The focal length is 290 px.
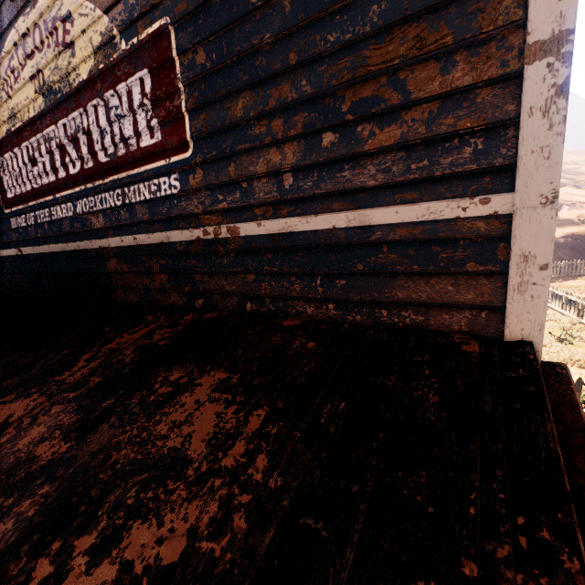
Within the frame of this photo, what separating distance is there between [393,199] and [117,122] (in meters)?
3.01

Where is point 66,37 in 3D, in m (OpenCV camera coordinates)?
(-2.43, -2.74, 3.14)

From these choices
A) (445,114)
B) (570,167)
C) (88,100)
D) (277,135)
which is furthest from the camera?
(570,167)

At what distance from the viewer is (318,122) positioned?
199cm

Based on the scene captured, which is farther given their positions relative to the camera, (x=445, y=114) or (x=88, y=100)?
(x=88, y=100)

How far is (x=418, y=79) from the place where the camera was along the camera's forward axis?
1.65m

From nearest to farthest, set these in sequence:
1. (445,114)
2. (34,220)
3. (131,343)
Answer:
1. (445,114)
2. (131,343)
3. (34,220)

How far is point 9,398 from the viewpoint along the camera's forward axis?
233cm

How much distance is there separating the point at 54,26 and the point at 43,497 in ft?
14.7

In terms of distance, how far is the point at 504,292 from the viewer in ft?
5.55

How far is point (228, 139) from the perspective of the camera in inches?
95.0

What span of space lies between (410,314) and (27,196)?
5840 millimetres

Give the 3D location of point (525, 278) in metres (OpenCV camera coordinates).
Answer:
(1.28, -0.08, 1.61)

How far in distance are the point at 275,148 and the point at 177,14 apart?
1397mm

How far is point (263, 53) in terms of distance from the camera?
2.08 metres

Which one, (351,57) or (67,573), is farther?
(351,57)

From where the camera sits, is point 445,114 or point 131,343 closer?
point 445,114

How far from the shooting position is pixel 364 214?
1978 millimetres

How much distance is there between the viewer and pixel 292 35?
1.95 metres

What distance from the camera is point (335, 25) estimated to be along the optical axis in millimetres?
1799

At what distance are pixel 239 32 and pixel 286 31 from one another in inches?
16.3

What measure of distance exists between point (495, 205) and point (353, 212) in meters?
0.81

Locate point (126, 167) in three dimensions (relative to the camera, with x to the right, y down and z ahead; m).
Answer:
(-1.81, -1.36, 3.19)
